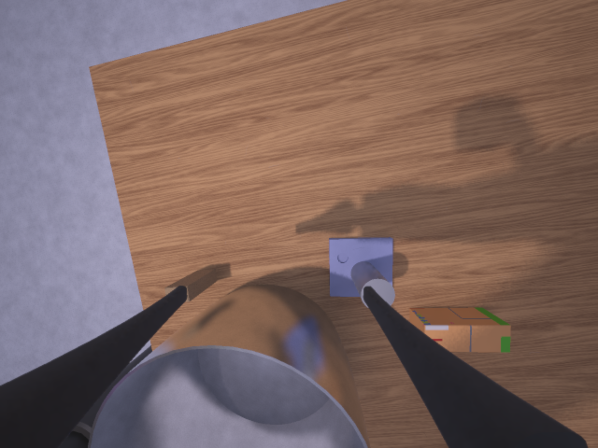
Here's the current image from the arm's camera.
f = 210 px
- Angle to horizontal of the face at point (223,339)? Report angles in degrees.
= 90
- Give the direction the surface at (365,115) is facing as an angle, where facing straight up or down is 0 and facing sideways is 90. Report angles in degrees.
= 0
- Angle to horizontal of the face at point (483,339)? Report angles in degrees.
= 0
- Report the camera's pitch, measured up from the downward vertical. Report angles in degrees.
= 7
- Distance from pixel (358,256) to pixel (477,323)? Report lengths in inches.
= 5.3
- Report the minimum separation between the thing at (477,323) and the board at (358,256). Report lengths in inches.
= 1.1
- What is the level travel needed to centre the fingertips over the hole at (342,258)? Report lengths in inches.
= 2.2
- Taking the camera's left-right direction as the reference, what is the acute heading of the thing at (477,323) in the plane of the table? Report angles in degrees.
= 3
